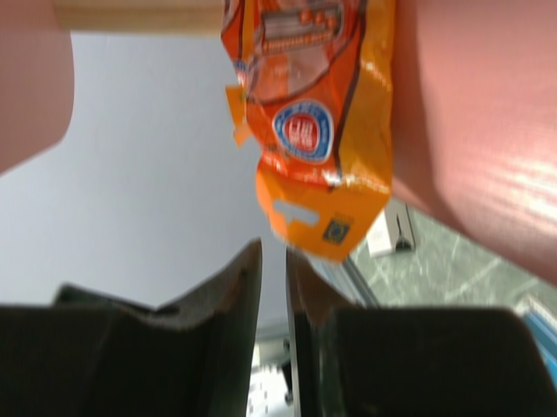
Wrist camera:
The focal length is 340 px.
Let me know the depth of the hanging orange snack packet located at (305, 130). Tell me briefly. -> Approximately 12.0 centimeters.
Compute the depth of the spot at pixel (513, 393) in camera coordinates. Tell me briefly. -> It's about 2.8 centimeters away.
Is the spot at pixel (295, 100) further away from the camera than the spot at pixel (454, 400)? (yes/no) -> Yes.
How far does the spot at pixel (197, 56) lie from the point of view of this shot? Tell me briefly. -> 48.6 centimeters from the camera.
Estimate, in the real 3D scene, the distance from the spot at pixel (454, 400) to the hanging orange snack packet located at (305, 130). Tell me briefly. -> They're about 10.2 centimeters apart.
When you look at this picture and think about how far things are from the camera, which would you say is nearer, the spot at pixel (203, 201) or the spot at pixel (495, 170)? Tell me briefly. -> It looks like the spot at pixel (495, 170) is nearer.
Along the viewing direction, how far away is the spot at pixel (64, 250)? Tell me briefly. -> Estimated at 57.9 centimeters.
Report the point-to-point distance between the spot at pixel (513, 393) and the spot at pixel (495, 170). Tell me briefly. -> Approximately 6.7 centimeters.
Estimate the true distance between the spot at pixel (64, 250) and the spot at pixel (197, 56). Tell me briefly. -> Around 39.5 centimeters, point to point.
